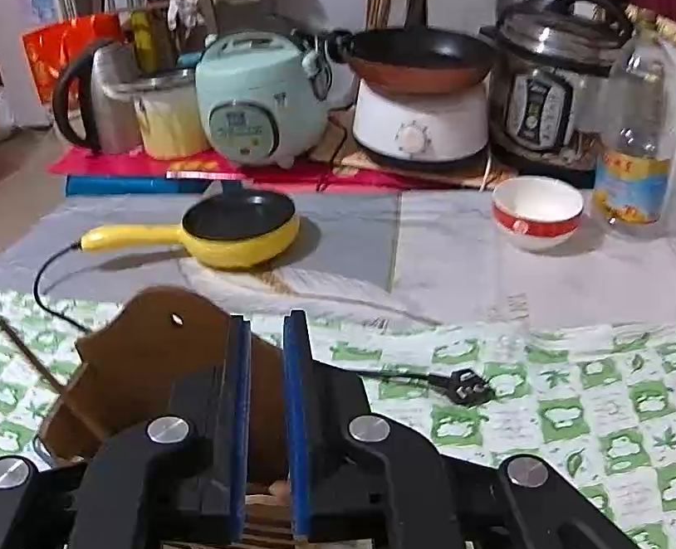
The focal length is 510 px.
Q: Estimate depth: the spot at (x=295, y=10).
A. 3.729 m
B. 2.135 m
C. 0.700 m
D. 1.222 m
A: B. 2.135 m
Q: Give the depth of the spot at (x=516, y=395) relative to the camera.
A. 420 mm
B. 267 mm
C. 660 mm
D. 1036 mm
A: A. 420 mm
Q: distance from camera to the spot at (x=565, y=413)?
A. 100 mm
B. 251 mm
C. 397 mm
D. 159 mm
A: C. 397 mm
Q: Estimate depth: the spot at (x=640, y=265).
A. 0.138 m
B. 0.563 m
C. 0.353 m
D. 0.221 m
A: B. 0.563 m
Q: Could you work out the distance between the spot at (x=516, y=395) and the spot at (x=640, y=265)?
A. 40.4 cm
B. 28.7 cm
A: B. 28.7 cm
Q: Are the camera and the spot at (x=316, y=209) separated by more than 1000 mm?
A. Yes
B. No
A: B. No
